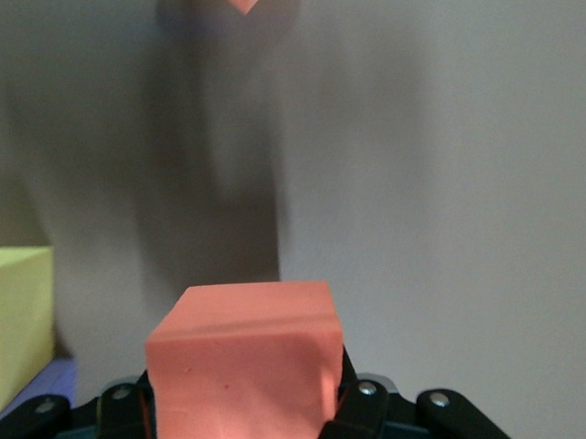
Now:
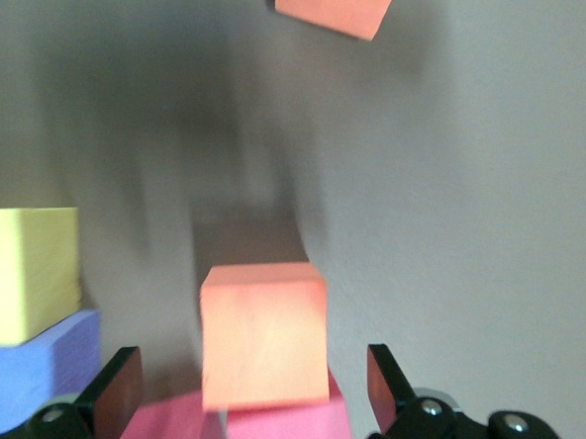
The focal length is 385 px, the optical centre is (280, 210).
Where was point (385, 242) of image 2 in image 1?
[373, 288]
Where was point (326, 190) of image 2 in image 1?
[317, 235]
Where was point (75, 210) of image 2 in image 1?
[50, 250]
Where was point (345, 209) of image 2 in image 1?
[336, 255]
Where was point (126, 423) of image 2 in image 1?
on the gripper
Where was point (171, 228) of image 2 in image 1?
[156, 273]
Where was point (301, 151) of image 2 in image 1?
[294, 196]
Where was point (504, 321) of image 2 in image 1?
[480, 363]
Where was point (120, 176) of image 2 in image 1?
[101, 217]
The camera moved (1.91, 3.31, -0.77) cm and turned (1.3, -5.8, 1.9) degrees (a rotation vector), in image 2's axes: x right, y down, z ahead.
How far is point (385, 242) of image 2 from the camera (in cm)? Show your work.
Same point in image 1: (373, 288)
Lens distortion: small
Without the rotation = (373, 288) rotated by (-1.3, 5.8, -1.9) degrees = (419, 296)
Parallax in y = 296 - 242 = 54 px
Pixels from centre = 296 - 210 = 86 px
Depth = (focal length * move down - pixels from centre * move ahead) / parallax = (385 * 3.31 - 86 * (-0.77)) / 54 = (1274.35 - (-66.22)) / 54 = 1340.57 / 54 = 24.8 cm
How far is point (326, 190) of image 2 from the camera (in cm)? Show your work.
Same point in image 1: (317, 235)
Lens distortion: small
Without the rotation = (317, 235) rotated by (-1.3, 5.8, -1.9) degrees = (358, 242)
Parallax in y = 242 - 190 = 52 px
Pixels from centre = 242 - 210 = 32 px
Depth = (focal length * move down - pixels from centre * move ahead) / parallax = (385 * 3.31 - 32 * (-0.77)) / 52 = (1274.35 - (-24.64)) / 52 = 1298.99 / 52 = 25.0 cm
